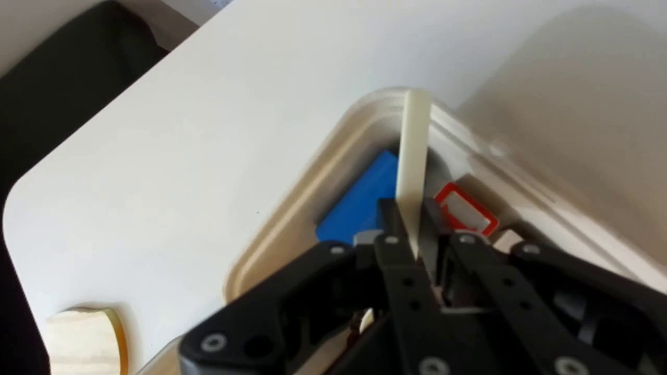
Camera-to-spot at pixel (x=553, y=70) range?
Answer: 0.200 m
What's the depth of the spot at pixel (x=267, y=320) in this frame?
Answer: 0.091 m
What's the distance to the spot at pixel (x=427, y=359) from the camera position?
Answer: 0.071 m
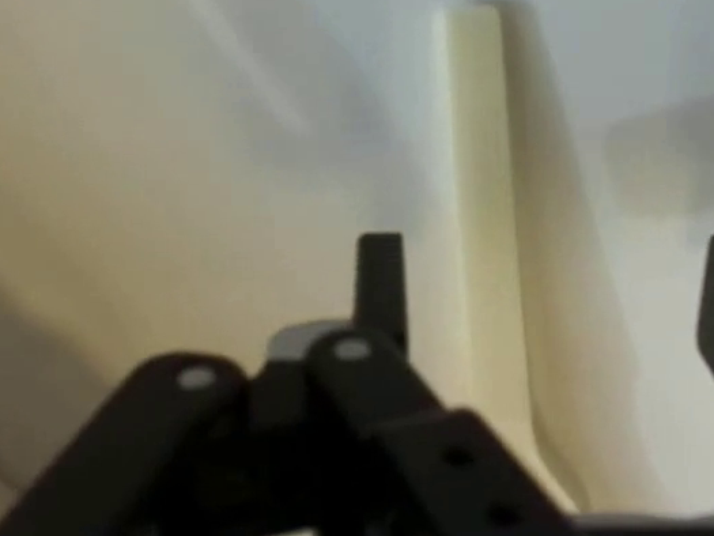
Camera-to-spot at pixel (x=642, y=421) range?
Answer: 0.217 m
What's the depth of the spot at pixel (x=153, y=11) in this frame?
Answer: 0.167 m
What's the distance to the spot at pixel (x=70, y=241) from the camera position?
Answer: 0.193 m
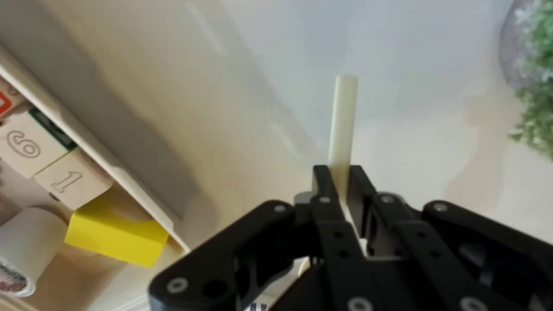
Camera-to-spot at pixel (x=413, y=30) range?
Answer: 0.182 m
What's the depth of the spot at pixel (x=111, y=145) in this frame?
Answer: 0.217 m
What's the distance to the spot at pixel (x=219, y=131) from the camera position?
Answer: 0.214 m
